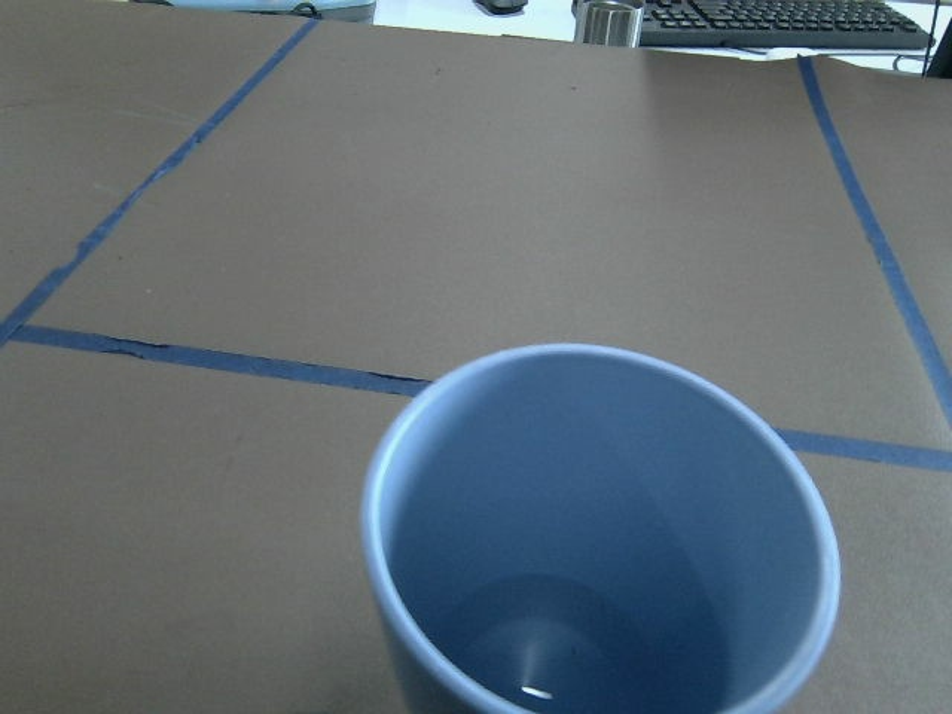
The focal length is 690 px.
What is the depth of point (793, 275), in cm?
34.8
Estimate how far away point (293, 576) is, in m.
0.219
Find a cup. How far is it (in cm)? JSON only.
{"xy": [595, 534], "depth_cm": 17.7}
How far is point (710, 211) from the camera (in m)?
0.388
